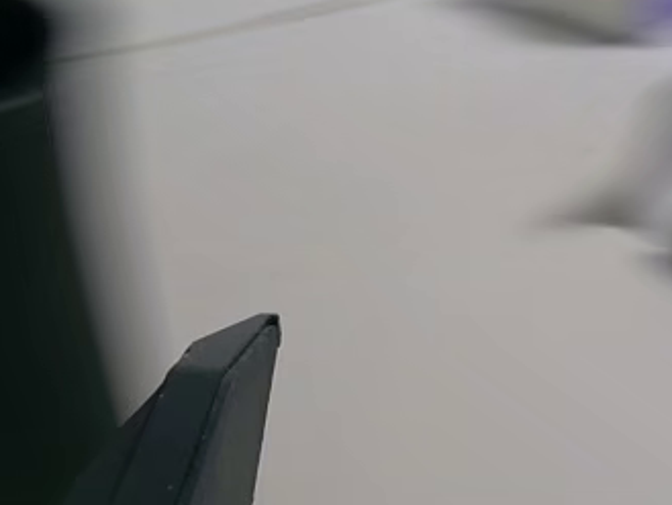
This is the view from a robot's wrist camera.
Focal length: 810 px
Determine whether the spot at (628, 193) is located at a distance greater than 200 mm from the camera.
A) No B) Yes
B

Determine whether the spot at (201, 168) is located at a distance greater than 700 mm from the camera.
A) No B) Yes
A

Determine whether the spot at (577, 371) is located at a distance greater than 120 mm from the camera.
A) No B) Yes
B

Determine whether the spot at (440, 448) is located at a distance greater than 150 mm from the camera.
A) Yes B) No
A

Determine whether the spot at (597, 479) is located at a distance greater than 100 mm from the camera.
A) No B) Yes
B

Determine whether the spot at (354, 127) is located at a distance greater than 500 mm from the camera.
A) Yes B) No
B

